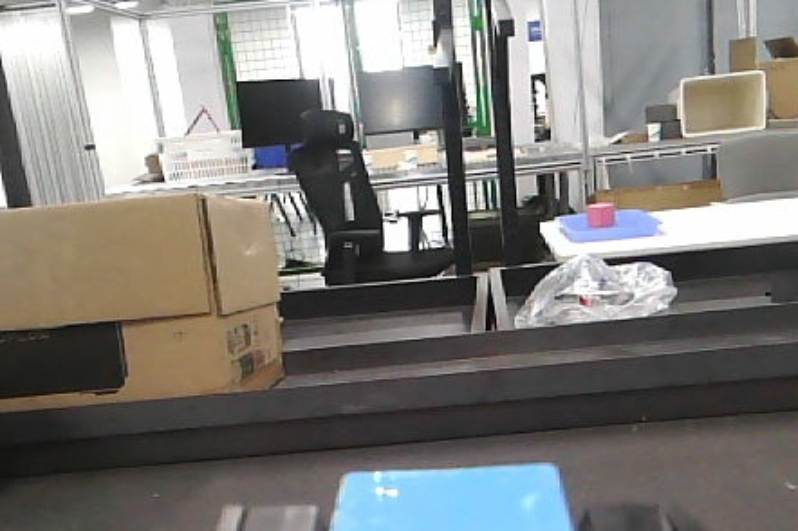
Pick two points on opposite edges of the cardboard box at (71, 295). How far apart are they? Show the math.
Actual size ~ 21.0 cm
Opposite edges: (64, 206), (81, 401)
Apparent size = sqrt((81 - 64)**2 + (401 - 206)**2) = 196 px
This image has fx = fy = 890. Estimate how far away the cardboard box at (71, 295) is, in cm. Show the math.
Depth = focal length * actual size / apparent size = 890 * 21.0 / 196 = 95.4 cm
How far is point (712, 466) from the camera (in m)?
0.831
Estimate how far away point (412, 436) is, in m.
0.954
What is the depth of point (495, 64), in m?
1.727
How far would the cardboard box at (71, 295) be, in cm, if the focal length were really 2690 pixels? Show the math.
Depth = focal length * actual size / apparent size = 2690 * 21.0 / 196 = 288.2 cm
